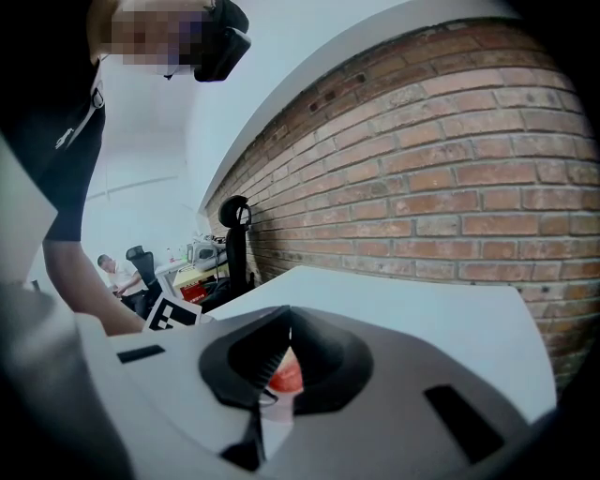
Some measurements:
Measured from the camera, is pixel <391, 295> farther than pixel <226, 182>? No
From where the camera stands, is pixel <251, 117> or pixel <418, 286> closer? pixel <418, 286>
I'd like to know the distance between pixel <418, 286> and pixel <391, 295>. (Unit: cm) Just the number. 8.4
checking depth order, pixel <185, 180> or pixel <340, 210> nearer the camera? pixel <340, 210>
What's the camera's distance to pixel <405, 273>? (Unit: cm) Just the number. 34.6
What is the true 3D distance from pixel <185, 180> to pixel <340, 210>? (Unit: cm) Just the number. 240.1
